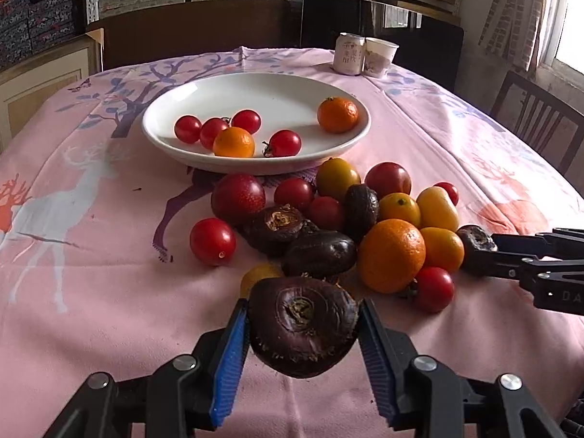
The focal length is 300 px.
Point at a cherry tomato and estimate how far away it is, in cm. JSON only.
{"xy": [212, 239], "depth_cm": 17.9}
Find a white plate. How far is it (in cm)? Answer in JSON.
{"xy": [287, 102], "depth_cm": 38.7}
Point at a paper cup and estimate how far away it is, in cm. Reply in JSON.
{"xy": [379, 52], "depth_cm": 53.6}
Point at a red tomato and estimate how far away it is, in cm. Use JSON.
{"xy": [435, 294], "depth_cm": 16.8}
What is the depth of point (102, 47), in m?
0.814
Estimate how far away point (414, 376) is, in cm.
7.2
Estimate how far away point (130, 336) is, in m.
0.145
